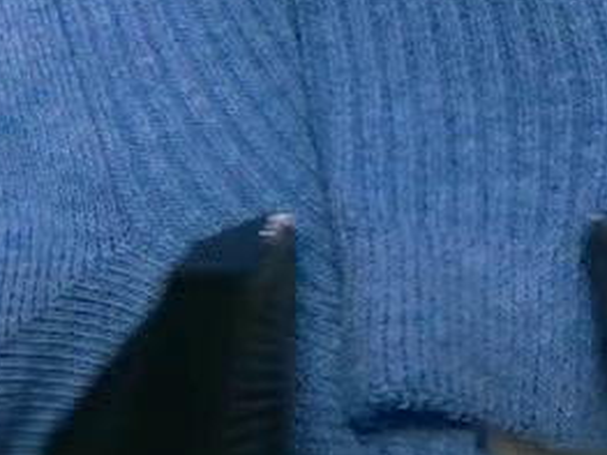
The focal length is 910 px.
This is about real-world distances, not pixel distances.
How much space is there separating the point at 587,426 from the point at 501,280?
0.017 m

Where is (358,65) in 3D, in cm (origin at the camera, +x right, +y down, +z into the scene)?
(0.6, -1.9, 10.4)

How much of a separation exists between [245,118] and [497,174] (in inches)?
1.15

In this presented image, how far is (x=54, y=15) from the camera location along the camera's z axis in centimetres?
10.7

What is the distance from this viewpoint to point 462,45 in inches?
4.08

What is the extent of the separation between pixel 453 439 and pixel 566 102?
4.1cm

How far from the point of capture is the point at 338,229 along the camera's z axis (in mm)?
97

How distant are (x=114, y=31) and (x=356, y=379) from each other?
5.0 cm

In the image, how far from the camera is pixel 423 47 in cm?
10.4

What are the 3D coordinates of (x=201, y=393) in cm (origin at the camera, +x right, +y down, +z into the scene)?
(-0.7, 1.2, 6.8)

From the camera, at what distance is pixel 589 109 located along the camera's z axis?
102mm

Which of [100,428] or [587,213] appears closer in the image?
[100,428]

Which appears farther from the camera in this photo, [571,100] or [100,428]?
[571,100]

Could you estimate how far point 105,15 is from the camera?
0.108m

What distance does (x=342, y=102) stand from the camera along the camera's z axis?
0.336ft

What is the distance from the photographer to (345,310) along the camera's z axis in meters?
0.094

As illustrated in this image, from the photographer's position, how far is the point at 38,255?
0.093 meters

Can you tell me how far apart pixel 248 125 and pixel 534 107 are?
3.3cm

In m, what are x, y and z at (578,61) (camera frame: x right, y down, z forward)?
(0.032, -0.019, 0.103)
